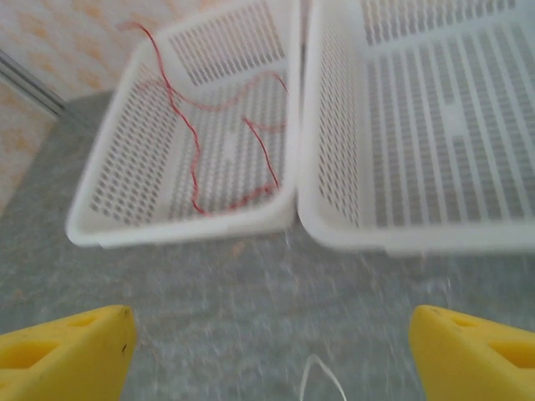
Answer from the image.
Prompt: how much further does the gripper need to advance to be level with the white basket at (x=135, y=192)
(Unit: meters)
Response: 0.314 meters

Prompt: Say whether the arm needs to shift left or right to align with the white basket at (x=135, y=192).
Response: left

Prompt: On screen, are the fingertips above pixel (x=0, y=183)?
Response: no

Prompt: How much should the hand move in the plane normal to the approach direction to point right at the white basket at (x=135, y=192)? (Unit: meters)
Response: 0.177 meters to the left, 0.106 meters down

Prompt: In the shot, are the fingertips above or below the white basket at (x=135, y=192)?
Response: below

